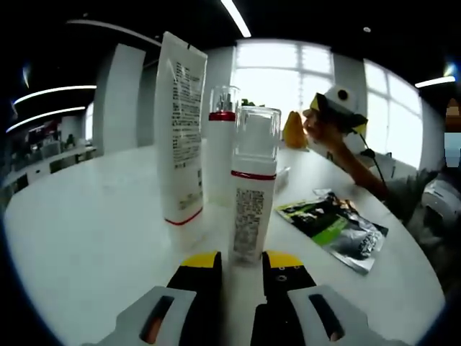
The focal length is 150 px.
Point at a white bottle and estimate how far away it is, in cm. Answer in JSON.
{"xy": [253, 172], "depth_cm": 8.7}
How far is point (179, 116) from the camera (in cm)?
9.4
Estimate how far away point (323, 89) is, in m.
1.85
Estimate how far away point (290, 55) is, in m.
1.81
